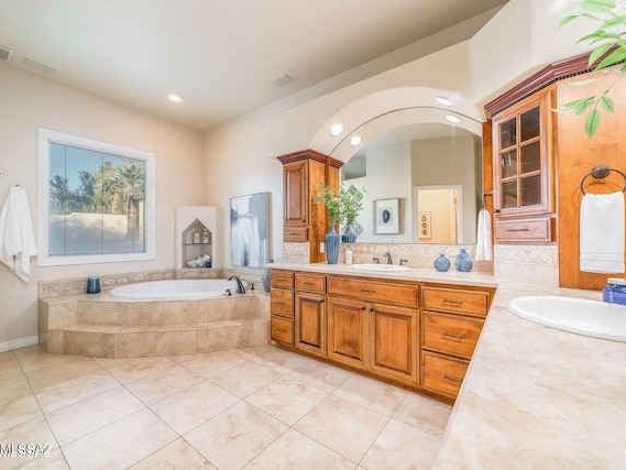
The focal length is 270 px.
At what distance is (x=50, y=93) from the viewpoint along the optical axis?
3.07 meters

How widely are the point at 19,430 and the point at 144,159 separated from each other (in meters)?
3.29

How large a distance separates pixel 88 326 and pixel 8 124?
2.27 meters

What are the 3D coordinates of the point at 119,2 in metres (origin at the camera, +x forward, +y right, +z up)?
(2.04, -1.46, 1.75)

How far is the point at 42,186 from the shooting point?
3.02 m

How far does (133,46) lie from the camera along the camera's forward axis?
251 cm

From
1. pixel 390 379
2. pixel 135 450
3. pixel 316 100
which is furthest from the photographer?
pixel 316 100

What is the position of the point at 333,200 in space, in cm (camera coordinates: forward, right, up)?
(298, 22, 37)

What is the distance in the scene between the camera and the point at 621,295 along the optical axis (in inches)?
46.2

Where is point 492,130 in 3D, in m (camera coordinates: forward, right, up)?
(2.15, 1.38, 0.81)

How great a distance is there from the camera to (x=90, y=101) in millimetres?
3364

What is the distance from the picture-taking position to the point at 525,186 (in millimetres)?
1879

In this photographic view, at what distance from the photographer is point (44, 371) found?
2.38 meters

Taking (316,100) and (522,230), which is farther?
(316,100)

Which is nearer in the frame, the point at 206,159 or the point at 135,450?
the point at 135,450

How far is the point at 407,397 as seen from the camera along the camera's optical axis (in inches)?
81.8

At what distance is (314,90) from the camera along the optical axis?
10.7 ft

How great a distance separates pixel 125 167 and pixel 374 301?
3791 millimetres

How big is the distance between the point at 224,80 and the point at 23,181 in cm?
244

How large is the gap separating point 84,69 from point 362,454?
4206mm

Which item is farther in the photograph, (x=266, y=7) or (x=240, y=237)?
(x=240, y=237)

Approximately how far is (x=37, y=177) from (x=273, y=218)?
2.65 metres

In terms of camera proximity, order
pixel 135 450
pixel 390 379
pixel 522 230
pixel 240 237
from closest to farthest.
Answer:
pixel 135 450
pixel 522 230
pixel 390 379
pixel 240 237
